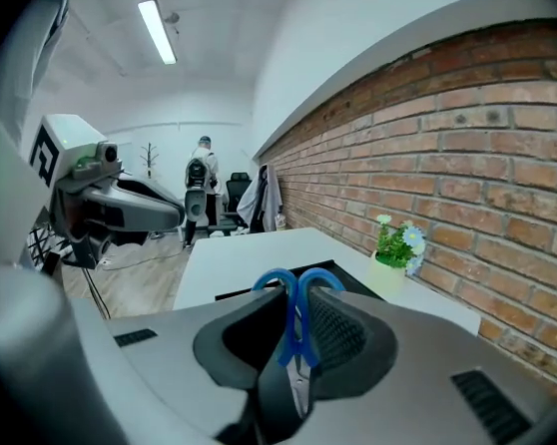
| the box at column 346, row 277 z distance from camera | 0.3m |
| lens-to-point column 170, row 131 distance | 2.2m |
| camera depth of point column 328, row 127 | 0.7m |
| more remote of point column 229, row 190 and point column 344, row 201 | point column 229, row 190 |
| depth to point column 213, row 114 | 2.4m |
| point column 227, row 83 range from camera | 2.2m |
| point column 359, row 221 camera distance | 0.6m |
